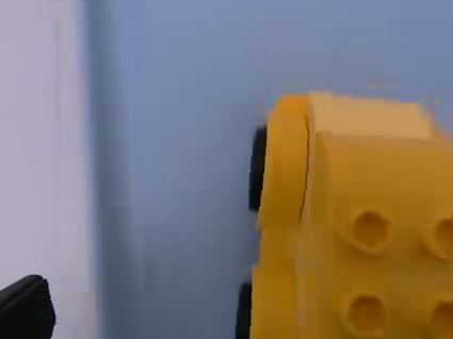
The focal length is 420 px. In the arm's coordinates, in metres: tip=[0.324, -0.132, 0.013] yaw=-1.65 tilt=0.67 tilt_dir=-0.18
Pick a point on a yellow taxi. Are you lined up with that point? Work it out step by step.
Yellow taxi: at (375, 288)
Where the gripper would land if lowered vertically: (241, 274)
Gap right in the picture ≈ 0.022 m
Gap up in the picture ≈ 0.004 m
Picture right, in the arm's axes = (cos(yaw), sin(yaw)) = (cos(-1.65), sin(-1.65)) = (-0.079, -0.997)
Picture up, in the arm's axes = (-sin(yaw), cos(yaw)) = (0.997, -0.079)
Move = gap right · picture right + gap up · picture up = 0.022 · (-0.079, -0.997) + 0.004 · (0.997, -0.079) = (0.002, -0.022) m
New position = tip + move = (0.324, -0.132) + (0.002, -0.022) = (0.326, -0.154) m
Length of the move = √(0.002² + (-0.022)²) = 0.022 m
Lined up (within 0.02 m)? 0.022 ≥ 0.02, so no
